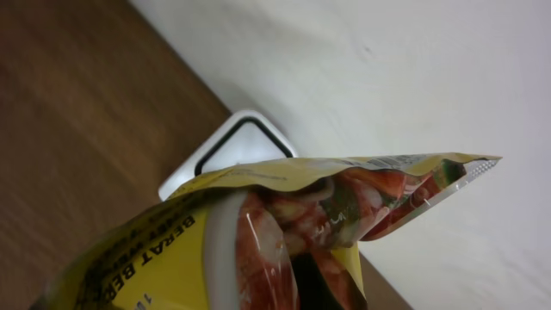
Operator: Estimate the distance from the camera to the surface at (255,87).
Robot: 31.6 cm, roughly.
Operator: How far does the camera sit from the surface at (520,21)?
Robot: Close to 15.4 cm.
Operator: what depth is the surface at (320,32) at
Robot: Roughly 22.7 cm.
Operator: What is the distance between the camera and the surface at (117,34)?
Robot: 32.7 cm.
Operator: Depth-wise, how much farther is the surface at (280,121) than the surface at (455,37)?
Robot: It's 15.3 cm deeper.
